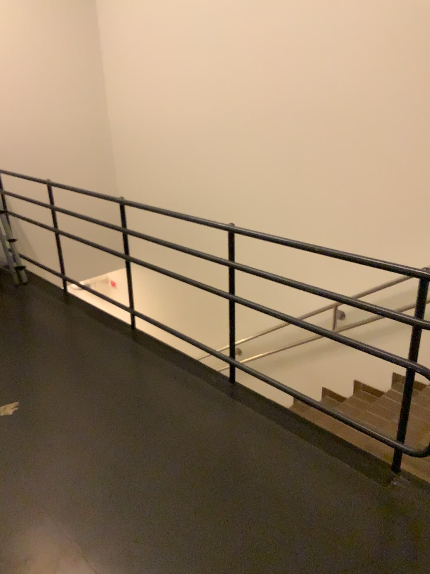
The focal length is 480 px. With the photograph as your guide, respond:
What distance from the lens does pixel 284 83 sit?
324cm

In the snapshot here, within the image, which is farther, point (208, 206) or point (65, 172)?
point (65, 172)

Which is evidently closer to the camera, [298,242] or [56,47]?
[298,242]

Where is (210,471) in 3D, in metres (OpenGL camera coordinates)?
(-0.01, -0.80, -2.01)

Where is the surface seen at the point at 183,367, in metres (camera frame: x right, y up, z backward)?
(-0.18, -0.50, -2.78)

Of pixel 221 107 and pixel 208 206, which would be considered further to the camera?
pixel 208 206

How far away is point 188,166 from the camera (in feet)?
13.7

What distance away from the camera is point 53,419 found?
7.77 ft

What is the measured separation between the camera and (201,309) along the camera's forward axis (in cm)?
481

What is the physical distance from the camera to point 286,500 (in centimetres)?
186

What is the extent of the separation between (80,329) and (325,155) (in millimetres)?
2010

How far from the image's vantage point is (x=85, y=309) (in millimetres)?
3557

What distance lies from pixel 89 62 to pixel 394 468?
170 inches

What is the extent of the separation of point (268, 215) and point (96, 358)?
168 cm

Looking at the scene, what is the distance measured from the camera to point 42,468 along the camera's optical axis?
2.05 metres

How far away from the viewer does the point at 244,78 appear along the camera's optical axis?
3480 millimetres

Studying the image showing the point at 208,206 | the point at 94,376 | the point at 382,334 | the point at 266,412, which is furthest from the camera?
the point at 208,206

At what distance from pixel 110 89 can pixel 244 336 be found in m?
2.71

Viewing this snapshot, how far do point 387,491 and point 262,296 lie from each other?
211 cm

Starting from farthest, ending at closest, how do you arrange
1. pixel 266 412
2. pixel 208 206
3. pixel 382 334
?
pixel 208 206 → pixel 382 334 → pixel 266 412

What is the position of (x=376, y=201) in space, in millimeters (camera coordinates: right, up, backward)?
(1013, 492, -2998)

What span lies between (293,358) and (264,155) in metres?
1.65

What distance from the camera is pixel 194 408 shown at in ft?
7.94
